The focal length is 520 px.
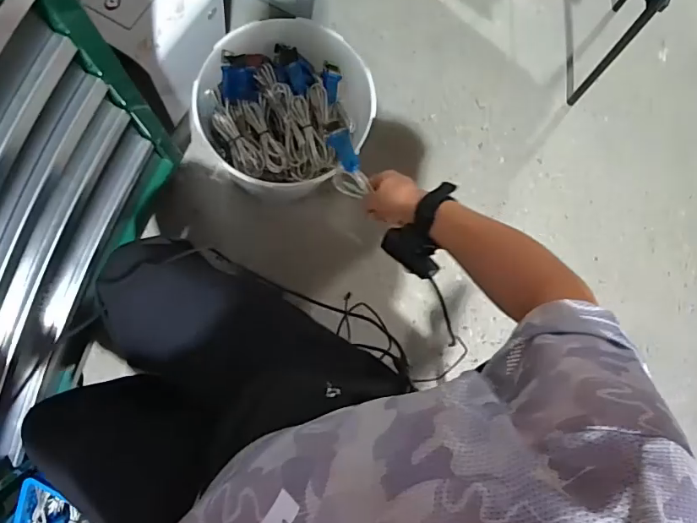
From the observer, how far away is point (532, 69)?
4.009 feet

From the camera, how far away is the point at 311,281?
1.151 meters

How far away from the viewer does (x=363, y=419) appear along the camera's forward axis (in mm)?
304

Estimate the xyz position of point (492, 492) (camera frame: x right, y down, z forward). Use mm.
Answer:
(69, 112, 226)

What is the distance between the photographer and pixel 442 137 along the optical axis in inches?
47.24

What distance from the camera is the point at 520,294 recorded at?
0.459 m

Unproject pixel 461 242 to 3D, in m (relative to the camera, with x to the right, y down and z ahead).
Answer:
(0.117, -0.019, 0.528)

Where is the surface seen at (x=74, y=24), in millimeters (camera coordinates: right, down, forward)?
(-250, -212, 387)

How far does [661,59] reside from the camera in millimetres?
1307

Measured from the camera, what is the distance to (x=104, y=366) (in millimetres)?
1072

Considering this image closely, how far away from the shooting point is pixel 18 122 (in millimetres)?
381

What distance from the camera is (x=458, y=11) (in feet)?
3.936
